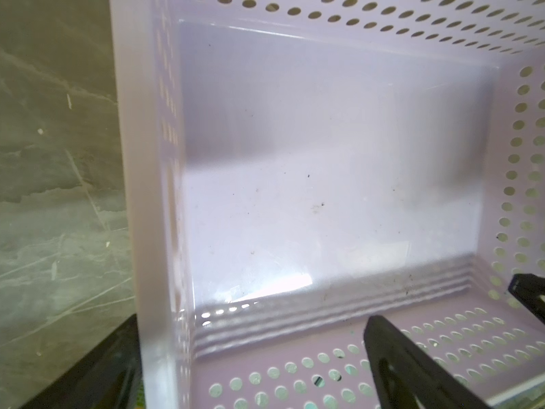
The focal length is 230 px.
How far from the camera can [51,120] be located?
12.1cm

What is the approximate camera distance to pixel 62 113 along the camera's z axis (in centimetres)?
12.3

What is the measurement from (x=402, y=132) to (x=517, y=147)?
11.7 centimetres

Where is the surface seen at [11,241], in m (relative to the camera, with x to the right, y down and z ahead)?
(-0.155, 0.021, 0.123)

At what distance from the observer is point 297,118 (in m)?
0.17

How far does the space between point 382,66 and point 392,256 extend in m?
0.16

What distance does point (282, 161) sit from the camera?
176 mm

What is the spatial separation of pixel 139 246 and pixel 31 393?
6.66 inches

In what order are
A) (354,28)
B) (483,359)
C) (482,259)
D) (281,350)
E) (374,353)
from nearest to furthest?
(374,353), (354,28), (281,350), (483,359), (482,259)

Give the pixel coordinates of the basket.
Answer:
[151,177]

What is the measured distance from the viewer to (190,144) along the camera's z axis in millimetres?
150

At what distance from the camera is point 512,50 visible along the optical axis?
0.706 ft

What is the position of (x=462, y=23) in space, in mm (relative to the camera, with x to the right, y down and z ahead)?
(131, -118, 167)

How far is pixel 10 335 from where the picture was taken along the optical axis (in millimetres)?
130

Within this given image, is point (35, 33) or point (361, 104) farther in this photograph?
point (361, 104)

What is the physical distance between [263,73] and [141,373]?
0.17 metres

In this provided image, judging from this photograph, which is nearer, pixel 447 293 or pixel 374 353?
pixel 374 353

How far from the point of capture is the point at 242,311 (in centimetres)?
18.5
